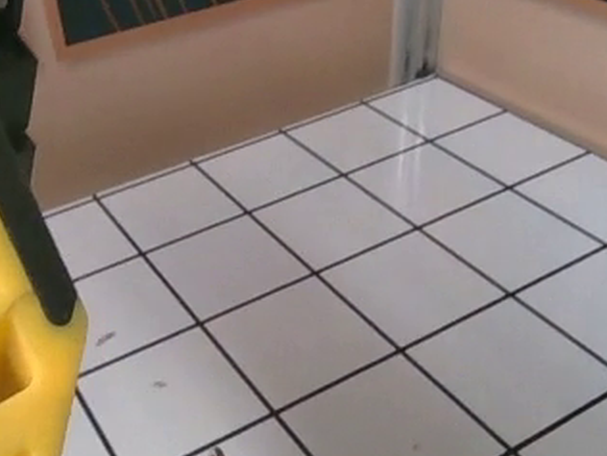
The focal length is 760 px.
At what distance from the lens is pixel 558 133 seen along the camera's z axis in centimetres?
76.1

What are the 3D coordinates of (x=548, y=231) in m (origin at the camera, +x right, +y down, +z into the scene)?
(0.191, 0.004, 0.626)

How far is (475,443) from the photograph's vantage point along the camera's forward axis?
45.6 centimetres

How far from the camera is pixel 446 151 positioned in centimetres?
73.0

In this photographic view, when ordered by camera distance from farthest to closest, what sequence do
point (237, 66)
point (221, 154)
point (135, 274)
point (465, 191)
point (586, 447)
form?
point (237, 66)
point (221, 154)
point (465, 191)
point (135, 274)
point (586, 447)

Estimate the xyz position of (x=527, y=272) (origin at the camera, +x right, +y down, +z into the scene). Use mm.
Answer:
(164, 34, 586)

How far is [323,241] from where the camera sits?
2.034ft

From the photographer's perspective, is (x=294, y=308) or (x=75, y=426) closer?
(x=75, y=426)

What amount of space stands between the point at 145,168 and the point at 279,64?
183mm

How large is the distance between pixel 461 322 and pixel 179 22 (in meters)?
0.40

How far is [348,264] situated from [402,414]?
0.496 ft

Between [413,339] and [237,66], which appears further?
[237,66]

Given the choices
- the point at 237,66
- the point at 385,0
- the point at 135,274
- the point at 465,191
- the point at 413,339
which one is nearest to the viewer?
the point at 413,339

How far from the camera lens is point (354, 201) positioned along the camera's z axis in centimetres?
66.6

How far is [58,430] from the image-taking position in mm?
98

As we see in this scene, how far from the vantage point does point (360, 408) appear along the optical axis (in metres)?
0.48

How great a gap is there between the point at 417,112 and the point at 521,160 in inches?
5.00

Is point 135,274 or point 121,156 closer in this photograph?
point 135,274

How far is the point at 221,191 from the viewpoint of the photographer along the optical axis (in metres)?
0.68

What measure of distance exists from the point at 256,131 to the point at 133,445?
0.46m

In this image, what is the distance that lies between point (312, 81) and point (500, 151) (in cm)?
23.1

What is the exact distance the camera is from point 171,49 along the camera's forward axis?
74.1 cm

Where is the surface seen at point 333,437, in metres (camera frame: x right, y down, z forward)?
(0.017, 0.127, 0.457)
